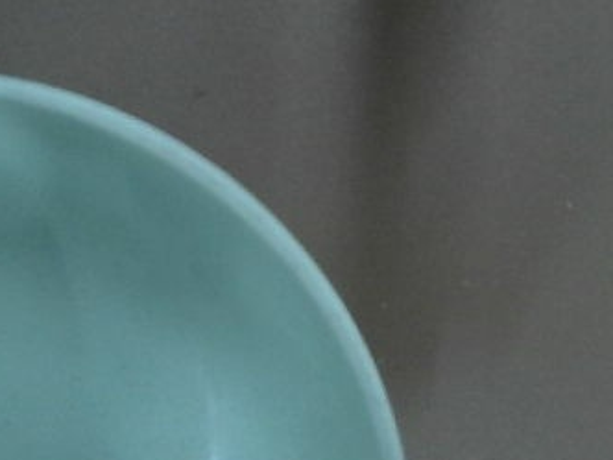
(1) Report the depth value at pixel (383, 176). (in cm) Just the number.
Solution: 17.6
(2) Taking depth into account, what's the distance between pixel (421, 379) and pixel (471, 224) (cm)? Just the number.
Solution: 3.4
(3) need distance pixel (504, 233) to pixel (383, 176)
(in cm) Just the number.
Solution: 2.8
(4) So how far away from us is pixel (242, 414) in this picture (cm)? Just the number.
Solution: 16.9
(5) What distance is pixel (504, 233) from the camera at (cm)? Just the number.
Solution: 18.0
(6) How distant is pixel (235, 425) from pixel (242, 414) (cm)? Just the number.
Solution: 0.3
